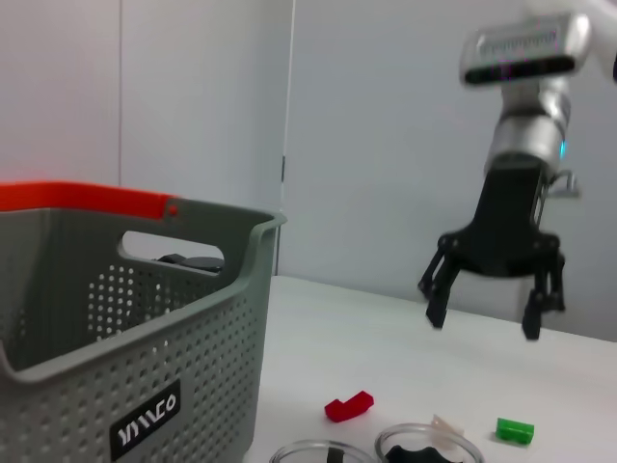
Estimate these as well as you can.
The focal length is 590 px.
Prompt: How far off is the spot at pixel (155, 379) from whoever took this picture?
A) 209.7 cm
B) 60.3 cm
C) 32.4 cm
D) 112.5 cm
Response: C

Prompt: Let me know whether the spot at pixel (464, 428) is farther from the camera than 40 cm.
A) No
B) Yes
Response: B

Prompt: If you measured straight from the spot at pixel (470, 15) to the spot at pixel (155, 379) with a ruler, what would you get?
A) 34.5 cm
B) 344.8 cm
C) 160.0 cm
D) 74.2 cm
Response: D

